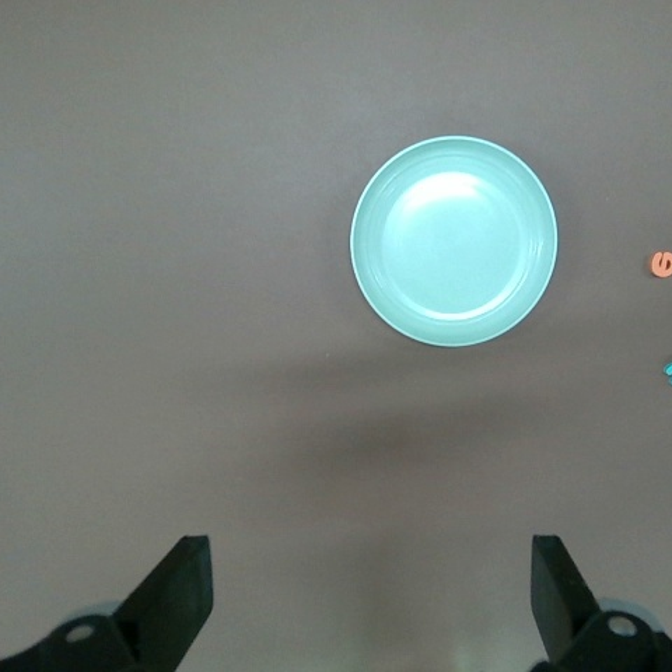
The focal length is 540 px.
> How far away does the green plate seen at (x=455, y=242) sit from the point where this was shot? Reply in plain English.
The distance between the lens and the green plate seen at (x=455, y=242) is 21.0 inches.
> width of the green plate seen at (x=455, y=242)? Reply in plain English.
The physical width of the green plate seen at (x=455, y=242) comes out to 7.8 inches.
